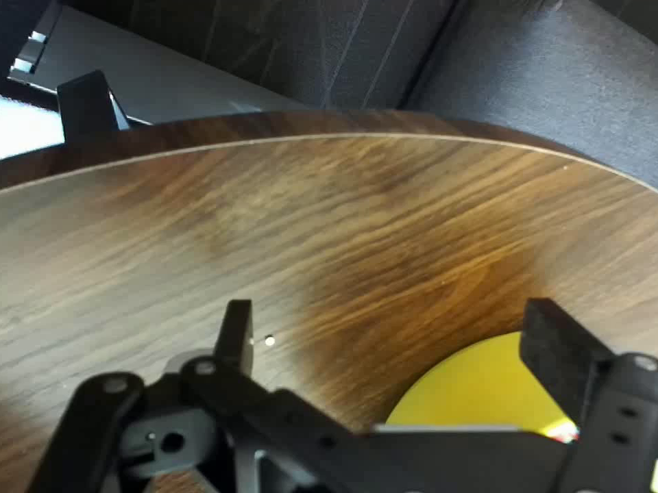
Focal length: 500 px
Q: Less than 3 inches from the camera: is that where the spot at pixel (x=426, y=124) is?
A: Nope
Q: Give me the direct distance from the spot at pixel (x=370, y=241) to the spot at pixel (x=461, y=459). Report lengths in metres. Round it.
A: 0.10 metres
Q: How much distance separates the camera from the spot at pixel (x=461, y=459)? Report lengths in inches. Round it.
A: 4 inches
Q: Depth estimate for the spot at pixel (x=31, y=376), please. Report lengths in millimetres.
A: 169 millimetres
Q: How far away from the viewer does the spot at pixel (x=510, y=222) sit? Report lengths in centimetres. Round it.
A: 20 centimetres
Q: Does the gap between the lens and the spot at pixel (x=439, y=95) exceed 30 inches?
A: Yep
